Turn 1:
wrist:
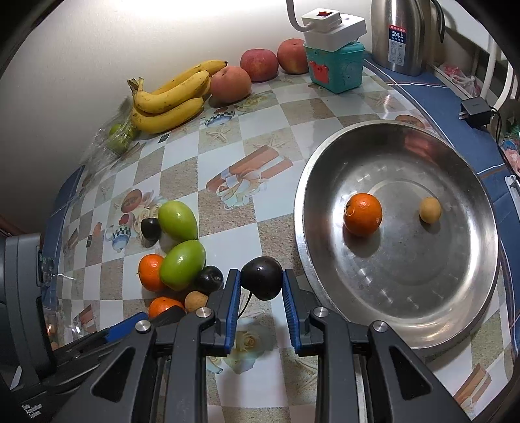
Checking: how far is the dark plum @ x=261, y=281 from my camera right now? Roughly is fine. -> 12 centimetres
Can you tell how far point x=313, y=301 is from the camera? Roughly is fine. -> 9 centimetres
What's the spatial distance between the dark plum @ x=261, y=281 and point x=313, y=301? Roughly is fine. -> 4 centimetres
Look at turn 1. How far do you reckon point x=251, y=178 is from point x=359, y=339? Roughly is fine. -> 20 centimetres
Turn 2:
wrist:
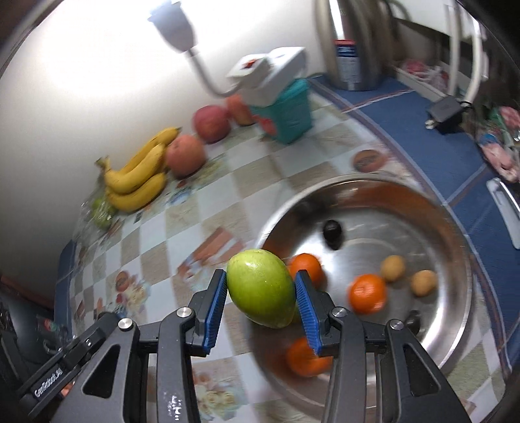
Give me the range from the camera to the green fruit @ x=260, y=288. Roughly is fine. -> 10 centimetres
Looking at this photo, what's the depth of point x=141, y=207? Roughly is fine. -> 37 centimetres
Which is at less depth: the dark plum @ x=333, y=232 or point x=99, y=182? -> The dark plum @ x=333, y=232
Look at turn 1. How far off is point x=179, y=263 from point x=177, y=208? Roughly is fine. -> 6 centimetres
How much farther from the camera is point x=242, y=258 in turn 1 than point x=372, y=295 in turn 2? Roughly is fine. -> 5 centimetres
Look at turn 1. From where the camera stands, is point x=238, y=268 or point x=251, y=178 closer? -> Point x=238, y=268
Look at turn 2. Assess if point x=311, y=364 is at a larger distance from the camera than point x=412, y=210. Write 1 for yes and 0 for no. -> 0
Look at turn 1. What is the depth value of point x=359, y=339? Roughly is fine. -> 7 centimetres
